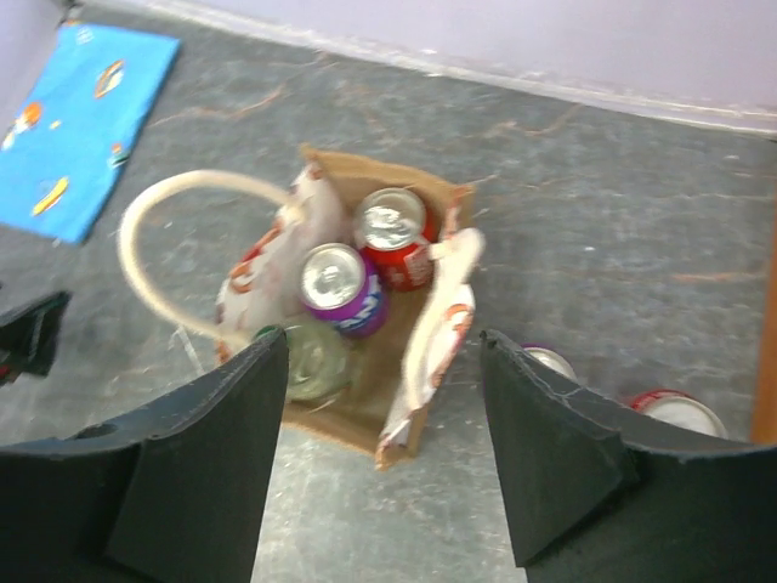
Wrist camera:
Right now, the purple can near (341, 288) is 228 mm from the gripper tips.
The approach-axis offset between the TCP and the cola can near (395, 225) is 201 mm.
The off-center distance of the cola can near (395, 225) from the gripper centerline is 8 mm right.
In the pointing direction, the distance still to close between the jaws and the canvas bag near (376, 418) is 109 mm.
The left/right displacement of the canvas bag relative to the tool tip is 9 mm left.
